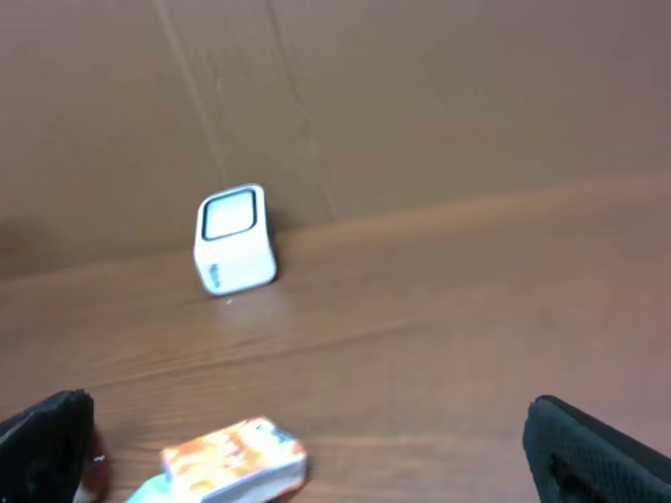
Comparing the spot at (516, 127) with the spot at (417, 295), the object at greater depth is the spot at (516, 127).
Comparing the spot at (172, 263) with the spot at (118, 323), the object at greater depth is the spot at (172, 263).
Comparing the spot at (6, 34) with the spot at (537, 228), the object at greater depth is the spot at (6, 34).
